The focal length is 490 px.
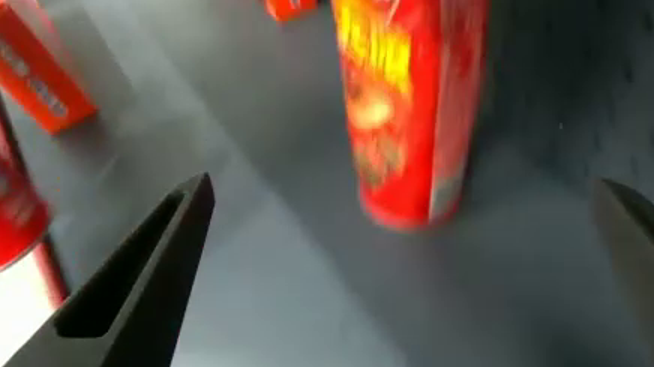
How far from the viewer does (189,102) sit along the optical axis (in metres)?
0.416

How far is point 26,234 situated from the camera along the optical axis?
10.62 inches

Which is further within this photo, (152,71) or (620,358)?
(152,71)

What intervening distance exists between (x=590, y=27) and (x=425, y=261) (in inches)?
6.04

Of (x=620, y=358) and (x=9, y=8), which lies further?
(x=9, y=8)

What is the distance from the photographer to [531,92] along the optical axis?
0.292 meters

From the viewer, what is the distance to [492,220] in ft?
0.987

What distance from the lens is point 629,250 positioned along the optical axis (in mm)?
98

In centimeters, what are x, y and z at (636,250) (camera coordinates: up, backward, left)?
(-1.4, -9.5, -6.3)

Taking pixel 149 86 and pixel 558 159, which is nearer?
pixel 558 159

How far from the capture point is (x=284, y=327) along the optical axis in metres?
0.286

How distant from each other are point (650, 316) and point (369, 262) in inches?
8.39

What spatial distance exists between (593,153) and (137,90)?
0.358m

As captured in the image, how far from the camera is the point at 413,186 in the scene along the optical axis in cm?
28.1

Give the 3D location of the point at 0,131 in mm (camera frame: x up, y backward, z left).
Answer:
(42, -430, 266)

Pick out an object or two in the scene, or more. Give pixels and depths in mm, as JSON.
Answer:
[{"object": "standing can", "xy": [408, 72], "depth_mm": 219}]

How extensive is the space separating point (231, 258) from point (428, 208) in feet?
0.419

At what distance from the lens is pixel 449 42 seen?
0.211 metres
